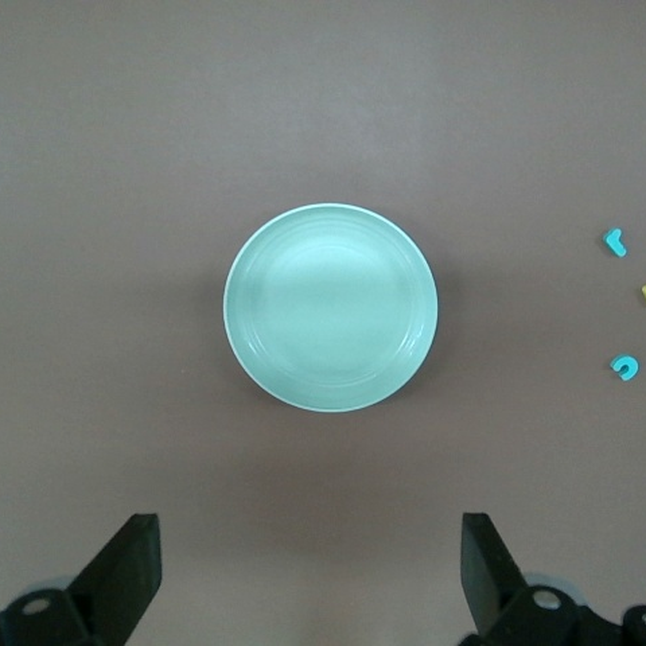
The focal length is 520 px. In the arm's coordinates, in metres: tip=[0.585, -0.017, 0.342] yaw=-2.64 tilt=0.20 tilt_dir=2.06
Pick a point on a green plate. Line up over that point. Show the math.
Green plate: at (330, 295)
Where the gripper would land: (334, 290)
Offset right in the image ≈ -0.004 m
Offset up in the image ≈ -0.005 m
Image right, in the arm's axes = (cos(yaw), sin(yaw)) = (cos(-2.64), sin(-2.64)) = (-0.877, -0.481)
Image up, in the arm's axes = (-sin(yaw), cos(yaw)) = (0.481, -0.877)
Move = offset right × image right + offset up × image up = -0.004 × (-0.877, -0.481) + (-0.005) × (0.481, -0.877) = (0.001, 0.006) m
New position = tip + move = (0.585, -0.017) + (0.001, 0.006) = (0.586, -0.011) m
Distance to move = √(0.001² + 0.006²) = 0.006 m
Already lined up (within 0.02 m)? 0.006 < 0.02, so yes
